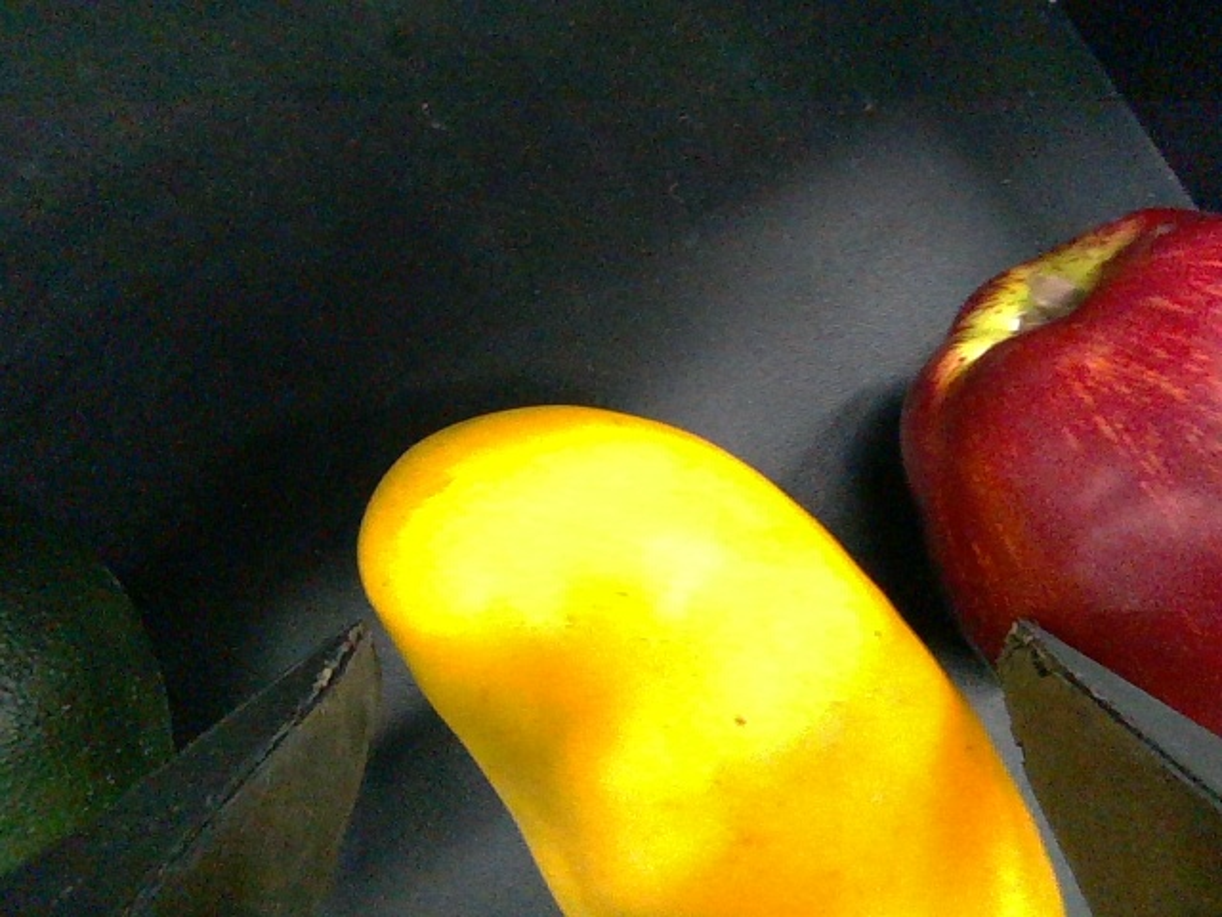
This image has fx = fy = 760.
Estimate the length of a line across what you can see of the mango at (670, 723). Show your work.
Physical span ≈ 5.8 cm
Endpoints: (516, 822), (879, 591)
Span in pixels = sqrt((879 - 516)^2 + (822 - 591)^2) = 430 px
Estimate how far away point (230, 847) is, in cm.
6.9
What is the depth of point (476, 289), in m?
0.159
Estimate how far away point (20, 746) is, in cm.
9.1
